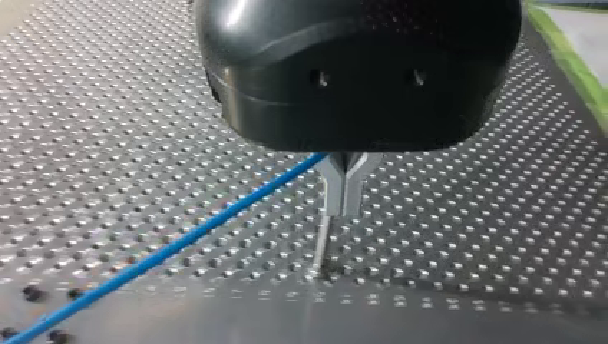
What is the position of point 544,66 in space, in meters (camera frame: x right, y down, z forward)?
(0.330, -0.167, 0.613)

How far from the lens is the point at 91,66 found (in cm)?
51.2

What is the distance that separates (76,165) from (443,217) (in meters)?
0.333

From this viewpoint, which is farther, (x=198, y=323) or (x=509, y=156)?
(x=509, y=156)

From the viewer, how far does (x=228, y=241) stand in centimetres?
34.7

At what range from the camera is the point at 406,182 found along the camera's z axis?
415 millimetres

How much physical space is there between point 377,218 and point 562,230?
0.166 metres

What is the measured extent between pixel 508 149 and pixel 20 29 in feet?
2.018

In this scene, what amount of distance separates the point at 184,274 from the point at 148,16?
44.8 cm

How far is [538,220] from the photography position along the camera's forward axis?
0.394m

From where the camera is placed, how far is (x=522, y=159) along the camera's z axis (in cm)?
45.7

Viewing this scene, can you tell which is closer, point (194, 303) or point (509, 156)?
point (194, 303)

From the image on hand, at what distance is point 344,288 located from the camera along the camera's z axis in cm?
32.5

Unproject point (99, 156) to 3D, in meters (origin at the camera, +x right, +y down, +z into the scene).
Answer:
(-0.193, -0.027, 0.404)

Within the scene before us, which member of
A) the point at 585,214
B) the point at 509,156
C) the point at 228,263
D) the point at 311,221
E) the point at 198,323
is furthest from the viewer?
the point at 509,156

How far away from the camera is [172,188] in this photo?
383 mm

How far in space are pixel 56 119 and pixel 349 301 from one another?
340 millimetres

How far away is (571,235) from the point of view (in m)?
0.384

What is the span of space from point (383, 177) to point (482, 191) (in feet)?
0.309

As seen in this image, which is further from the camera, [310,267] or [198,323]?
[310,267]

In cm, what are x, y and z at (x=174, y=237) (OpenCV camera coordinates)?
(-10.6, 4.1, 34.5)

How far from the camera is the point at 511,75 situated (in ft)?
1.931

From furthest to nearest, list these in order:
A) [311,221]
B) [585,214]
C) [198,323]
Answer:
[585,214]
[311,221]
[198,323]
